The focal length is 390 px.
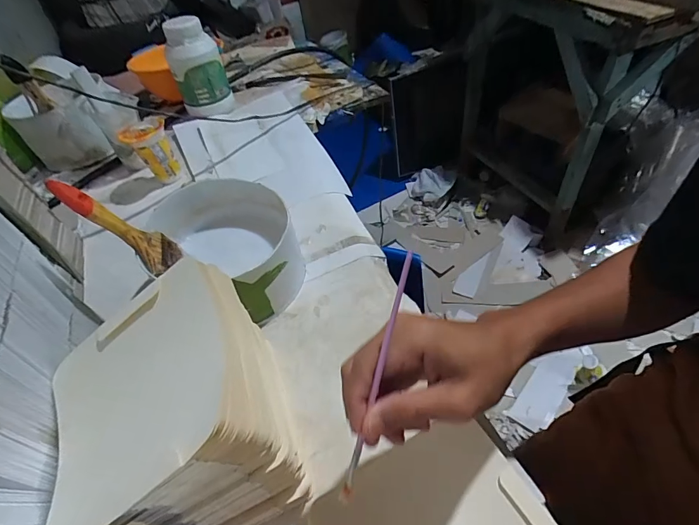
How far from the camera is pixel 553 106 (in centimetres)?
123.4

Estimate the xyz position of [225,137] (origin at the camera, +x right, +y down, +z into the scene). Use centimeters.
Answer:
(-23.3, -23.4, 73.0)

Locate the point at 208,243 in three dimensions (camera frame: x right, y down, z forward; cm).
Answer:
(-18.4, -2.4, 50.7)

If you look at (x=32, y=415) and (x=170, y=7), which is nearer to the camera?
(x=32, y=415)

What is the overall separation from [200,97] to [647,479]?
86.3 cm

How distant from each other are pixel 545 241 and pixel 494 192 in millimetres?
337

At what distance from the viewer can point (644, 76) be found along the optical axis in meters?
0.951

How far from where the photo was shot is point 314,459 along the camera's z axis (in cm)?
36.0

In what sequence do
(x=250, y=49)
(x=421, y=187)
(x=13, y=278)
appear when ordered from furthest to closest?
1. (x=421, y=187)
2. (x=250, y=49)
3. (x=13, y=278)

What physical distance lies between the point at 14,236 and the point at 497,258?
1.280 metres

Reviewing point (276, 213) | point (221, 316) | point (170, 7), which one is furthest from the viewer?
point (170, 7)

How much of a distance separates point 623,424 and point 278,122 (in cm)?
68.8

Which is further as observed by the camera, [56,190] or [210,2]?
[210,2]

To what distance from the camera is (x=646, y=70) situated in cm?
94.1

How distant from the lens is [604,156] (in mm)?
1300

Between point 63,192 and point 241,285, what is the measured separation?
18.3 cm

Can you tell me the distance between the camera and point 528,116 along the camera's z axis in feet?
4.266

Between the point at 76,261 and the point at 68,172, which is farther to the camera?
the point at 68,172

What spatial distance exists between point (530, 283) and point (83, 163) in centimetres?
124.3

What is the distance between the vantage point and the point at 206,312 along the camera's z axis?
0.296 meters

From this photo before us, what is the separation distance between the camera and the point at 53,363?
1.138ft

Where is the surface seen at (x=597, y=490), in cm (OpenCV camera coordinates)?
(23.8, 21.9, 37.4)

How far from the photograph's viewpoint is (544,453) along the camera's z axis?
438mm
